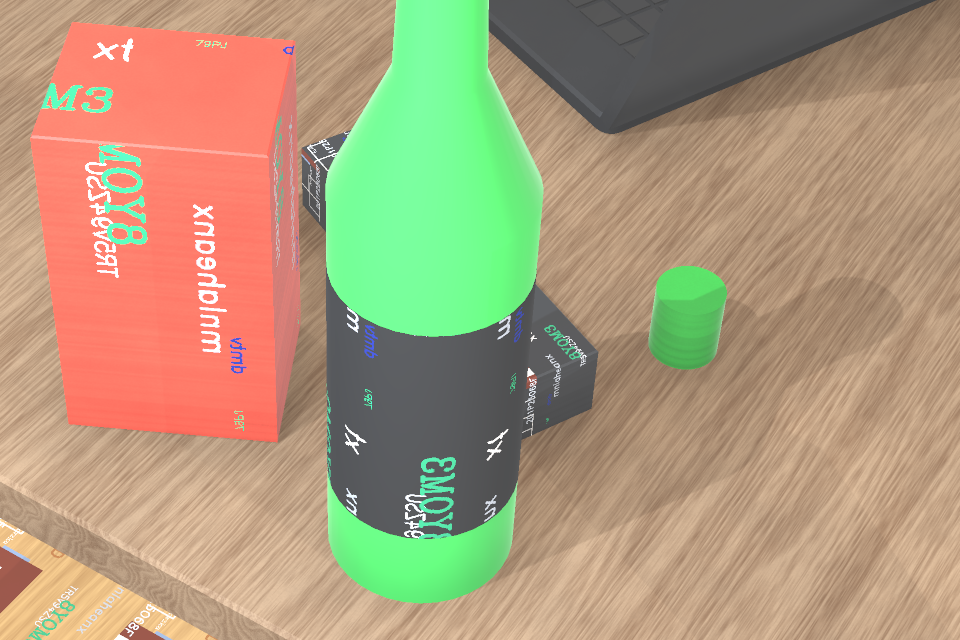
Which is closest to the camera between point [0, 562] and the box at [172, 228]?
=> box at [172, 228]
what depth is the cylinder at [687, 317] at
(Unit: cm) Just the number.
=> 90.9
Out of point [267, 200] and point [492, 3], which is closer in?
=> point [267, 200]
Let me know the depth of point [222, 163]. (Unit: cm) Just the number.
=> 78.1
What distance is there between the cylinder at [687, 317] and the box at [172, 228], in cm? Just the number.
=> 23.5
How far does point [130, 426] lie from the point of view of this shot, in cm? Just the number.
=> 88.8
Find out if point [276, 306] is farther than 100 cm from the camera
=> no
